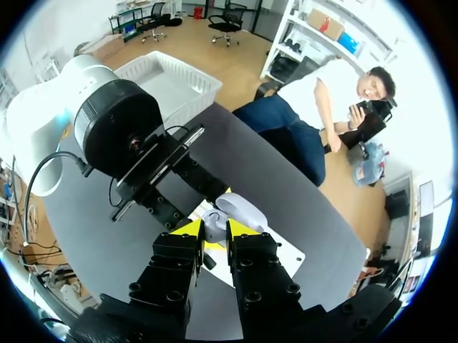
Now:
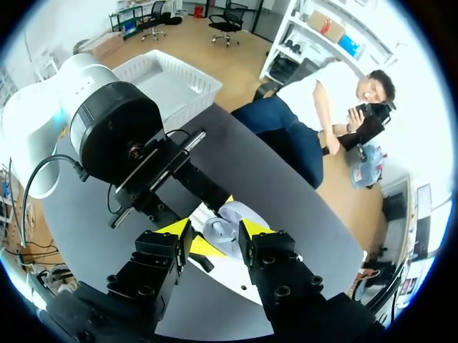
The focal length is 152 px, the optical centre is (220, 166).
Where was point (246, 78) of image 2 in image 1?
[247, 78]
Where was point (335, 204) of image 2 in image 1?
[338, 203]
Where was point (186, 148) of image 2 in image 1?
[185, 143]
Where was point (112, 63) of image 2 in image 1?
[113, 64]
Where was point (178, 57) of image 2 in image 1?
[179, 58]
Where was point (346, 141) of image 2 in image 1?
[348, 139]
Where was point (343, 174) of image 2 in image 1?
[346, 172]
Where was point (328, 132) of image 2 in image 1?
[329, 130]
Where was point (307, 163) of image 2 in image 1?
[309, 161]
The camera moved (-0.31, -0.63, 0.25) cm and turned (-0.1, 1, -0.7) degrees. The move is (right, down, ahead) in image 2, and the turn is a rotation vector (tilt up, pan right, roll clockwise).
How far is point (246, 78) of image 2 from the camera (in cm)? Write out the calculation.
Match in image 1: (247, 78)
Lens distortion: too large to triangulate
Depth by eye ≈ 168.3 cm
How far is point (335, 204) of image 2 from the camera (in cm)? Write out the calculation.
Match in image 1: (338, 203)
Lens distortion: too large to triangulate
Depth by eye ≈ 121.9 cm
